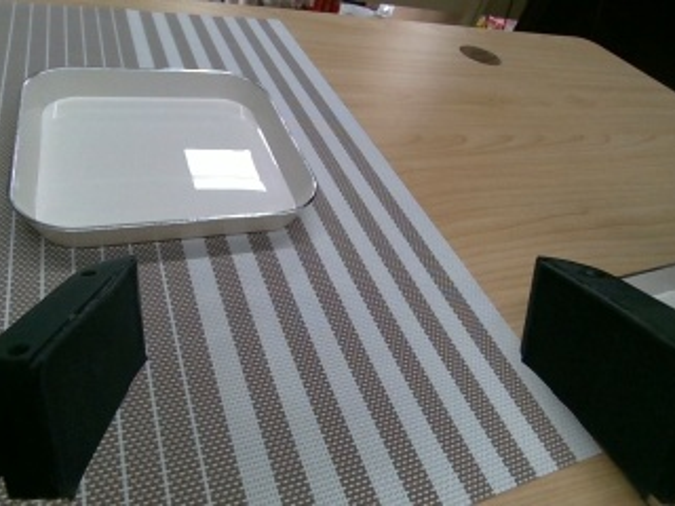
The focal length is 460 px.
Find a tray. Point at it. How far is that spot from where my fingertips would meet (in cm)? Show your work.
Where the fingertips would meet: pixel (332, 283), depth ≈ 11.4 cm
Tray: pixel (157, 157), depth ≈ 27.2 cm
Forward = object depth − fingertip depth = 27.2 − 11.4 = 15.8 cm
Right of the fingertips ≈ -9.1 cm
Down from the fingertips ≈ -6.5 cm
Straight-line distance = √(forward² + right² + down²) = √(15.8² + (-9.1)² + (-6.5)²) = 19.4 cm
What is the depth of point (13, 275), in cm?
19.7
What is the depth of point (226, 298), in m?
0.211
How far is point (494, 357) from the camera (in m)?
0.218
